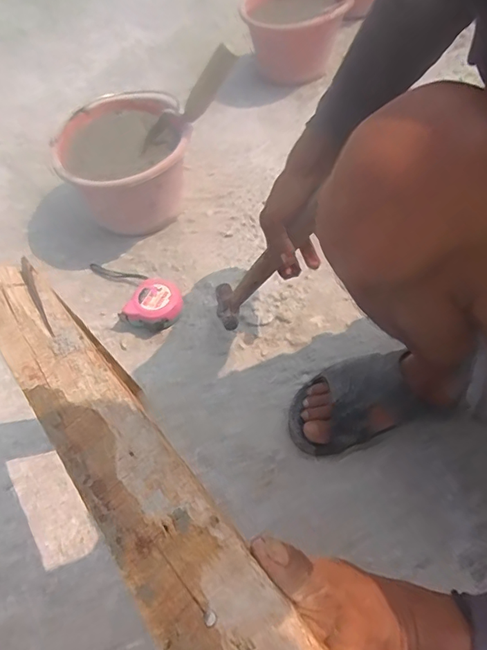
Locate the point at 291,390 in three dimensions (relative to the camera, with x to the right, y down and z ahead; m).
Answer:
(0.066, 0.089, 0.644)

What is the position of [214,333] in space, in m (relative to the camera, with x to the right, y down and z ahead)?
(-0.044, 0.011, 0.692)

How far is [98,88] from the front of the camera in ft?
3.713

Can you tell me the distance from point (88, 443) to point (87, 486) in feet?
0.088

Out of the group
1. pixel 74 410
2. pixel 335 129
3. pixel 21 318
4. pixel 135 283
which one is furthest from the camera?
pixel 135 283

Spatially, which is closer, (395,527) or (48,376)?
(48,376)

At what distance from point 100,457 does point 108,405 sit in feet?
0.105

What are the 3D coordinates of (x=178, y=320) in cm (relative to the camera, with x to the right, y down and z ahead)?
(-10.1, -0.8, 71.4)

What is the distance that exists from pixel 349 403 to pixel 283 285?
234 mm

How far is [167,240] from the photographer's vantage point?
810mm

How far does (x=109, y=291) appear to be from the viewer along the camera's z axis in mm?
755

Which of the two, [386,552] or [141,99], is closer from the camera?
[386,552]

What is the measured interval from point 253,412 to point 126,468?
376 mm

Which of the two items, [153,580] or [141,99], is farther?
[141,99]

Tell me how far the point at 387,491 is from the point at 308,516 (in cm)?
9.9

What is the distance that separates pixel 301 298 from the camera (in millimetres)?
729

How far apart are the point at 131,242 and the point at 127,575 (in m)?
0.657

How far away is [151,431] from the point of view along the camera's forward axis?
27.4 centimetres

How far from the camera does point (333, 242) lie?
0.273 m

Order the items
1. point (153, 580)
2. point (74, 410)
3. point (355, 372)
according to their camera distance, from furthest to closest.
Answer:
point (355, 372)
point (74, 410)
point (153, 580)

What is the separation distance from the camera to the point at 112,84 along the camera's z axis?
1130mm

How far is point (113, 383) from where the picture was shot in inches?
11.78

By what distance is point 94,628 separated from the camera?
512mm
